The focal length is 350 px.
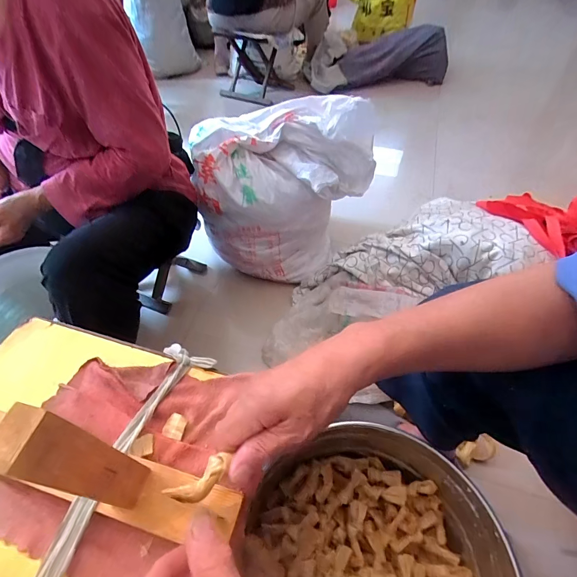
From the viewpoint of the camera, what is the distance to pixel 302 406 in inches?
10.40

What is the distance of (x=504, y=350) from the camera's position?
0.305 meters

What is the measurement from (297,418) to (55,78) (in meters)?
0.634

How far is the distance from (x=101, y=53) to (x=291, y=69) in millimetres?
1696

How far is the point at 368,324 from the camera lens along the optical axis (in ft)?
1.011

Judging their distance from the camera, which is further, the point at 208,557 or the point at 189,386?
the point at 189,386

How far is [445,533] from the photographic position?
476mm

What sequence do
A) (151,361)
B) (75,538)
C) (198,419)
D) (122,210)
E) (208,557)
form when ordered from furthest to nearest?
(122,210) > (151,361) > (198,419) > (75,538) > (208,557)

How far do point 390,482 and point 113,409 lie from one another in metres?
0.388

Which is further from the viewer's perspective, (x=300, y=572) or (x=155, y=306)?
(x=155, y=306)

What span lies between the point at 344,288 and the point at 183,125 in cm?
188.8

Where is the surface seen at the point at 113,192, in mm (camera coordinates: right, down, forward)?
(-318, -175, 640)

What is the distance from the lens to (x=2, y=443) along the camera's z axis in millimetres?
169

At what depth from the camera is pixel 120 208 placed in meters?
0.664

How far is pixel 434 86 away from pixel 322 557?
2656 millimetres

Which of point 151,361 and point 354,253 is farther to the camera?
point 354,253

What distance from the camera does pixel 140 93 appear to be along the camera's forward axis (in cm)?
58.9

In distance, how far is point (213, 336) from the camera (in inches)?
40.40

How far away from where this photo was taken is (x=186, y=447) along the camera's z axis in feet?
1.066

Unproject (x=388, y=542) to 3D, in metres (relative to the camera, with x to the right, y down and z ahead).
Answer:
(0.131, 0.333, 0.462)

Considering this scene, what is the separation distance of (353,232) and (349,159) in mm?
318

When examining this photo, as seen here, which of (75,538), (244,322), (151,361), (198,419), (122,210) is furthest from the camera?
(244,322)

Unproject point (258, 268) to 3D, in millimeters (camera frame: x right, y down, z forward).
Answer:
(-80, -55, 956)
